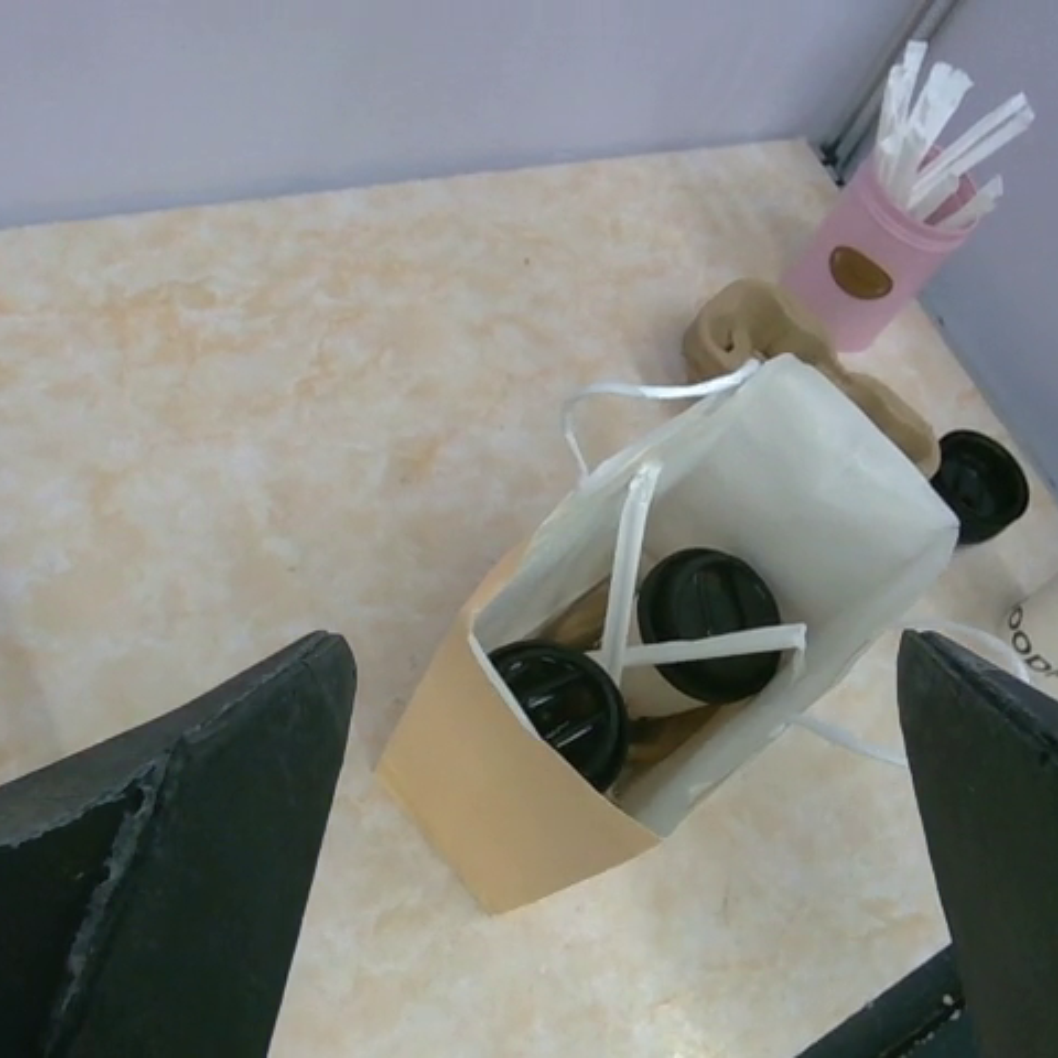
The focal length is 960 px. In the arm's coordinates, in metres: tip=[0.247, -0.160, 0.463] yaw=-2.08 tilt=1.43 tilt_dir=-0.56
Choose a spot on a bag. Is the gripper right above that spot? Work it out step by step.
Bag: pixel (772, 479)
Spot straight below the gripper: (359, 974)
Gap right in the image ~ 0.161 m
Gap up in the image ~ 0.220 m
Image right, in the arm's axes = (cos(yaw), sin(yaw)) = (cos(-2.08), sin(-2.08)) = (-0.487, -0.873)
Image up, in the arm's axes = (-sin(yaw), cos(yaw)) = (0.873, -0.487)
Move = gap right * image right + gap up * image up = 0.161 * (-0.487, -0.873) + 0.220 * (0.873, -0.487) = (0.114, -0.248) m
Target = tip + move = (0.247, -0.160) + (0.114, -0.248) = (0.361, -0.408) m
Length of the move = sqrt(0.114**2 + (-0.248)**2) = 0.273 m
Lined up (within 0.02 m)? 0.273 >= 0.02, so no
